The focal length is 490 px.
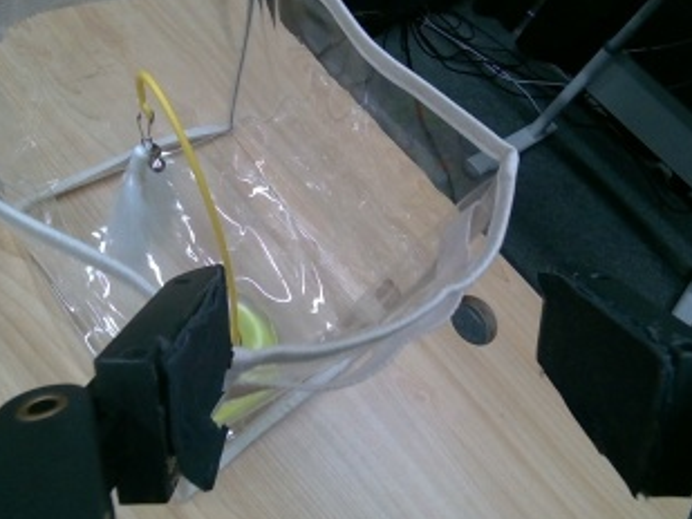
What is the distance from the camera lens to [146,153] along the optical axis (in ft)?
1.34

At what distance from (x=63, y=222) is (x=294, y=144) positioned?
21.3 centimetres

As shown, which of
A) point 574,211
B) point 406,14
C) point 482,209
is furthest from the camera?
point 406,14

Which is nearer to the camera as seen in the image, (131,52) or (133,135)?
(133,135)

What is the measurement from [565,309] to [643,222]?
191.1 cm

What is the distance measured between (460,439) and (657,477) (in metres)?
0.34

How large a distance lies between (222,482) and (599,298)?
30.2 centimetres

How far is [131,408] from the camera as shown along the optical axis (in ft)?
0.22

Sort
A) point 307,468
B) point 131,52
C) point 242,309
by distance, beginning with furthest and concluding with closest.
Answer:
point 131,52 → point 242,309 → point 307,468

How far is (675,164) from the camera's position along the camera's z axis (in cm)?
149.3

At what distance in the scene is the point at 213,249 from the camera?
0.39m

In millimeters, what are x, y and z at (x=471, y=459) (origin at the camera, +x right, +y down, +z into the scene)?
(99, 159, 384)

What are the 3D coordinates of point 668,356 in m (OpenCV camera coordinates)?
(0.044, 0.013, 0.065)

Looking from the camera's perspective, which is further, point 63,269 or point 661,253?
point 661,253

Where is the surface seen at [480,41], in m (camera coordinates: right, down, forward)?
(0.532, -0.864, 1.917)

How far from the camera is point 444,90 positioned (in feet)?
5.58

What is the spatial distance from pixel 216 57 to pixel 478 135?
35.5cm

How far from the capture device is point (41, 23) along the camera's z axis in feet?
1.45

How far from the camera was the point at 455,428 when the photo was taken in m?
0.39

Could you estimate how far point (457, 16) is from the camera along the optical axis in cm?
195.1

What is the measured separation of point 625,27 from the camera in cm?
141.0

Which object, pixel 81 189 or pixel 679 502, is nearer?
pixel 81 189

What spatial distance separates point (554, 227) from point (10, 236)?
1.50 metres
